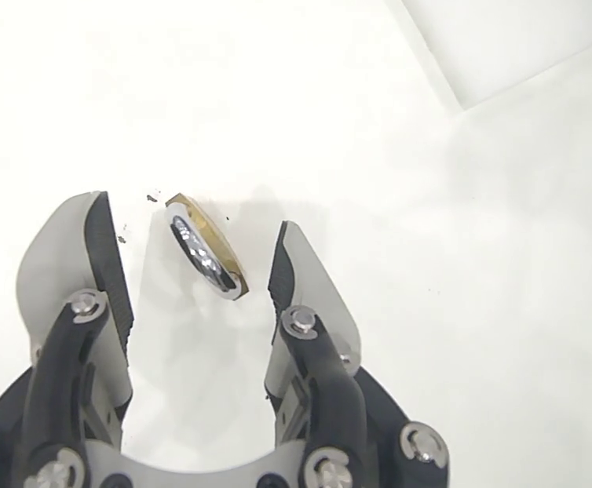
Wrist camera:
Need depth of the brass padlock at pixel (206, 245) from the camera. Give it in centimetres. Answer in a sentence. The brass padlock at pixel (206, 245) is at a depth of 13 centimetres.
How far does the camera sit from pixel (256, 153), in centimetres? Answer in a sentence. Measured from the camera, pixel (256, 153) is 17 centimetres away.
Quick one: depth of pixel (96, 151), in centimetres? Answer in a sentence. Along the camera's viewing axis, pixel (96, 151) is 15 centimetres out.
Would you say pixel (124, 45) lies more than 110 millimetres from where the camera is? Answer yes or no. yes
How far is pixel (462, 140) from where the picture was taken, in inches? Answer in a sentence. Relative to the camera, pixel (462, 140) sits at a depth of 7 inches.
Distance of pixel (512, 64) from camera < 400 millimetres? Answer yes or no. yes
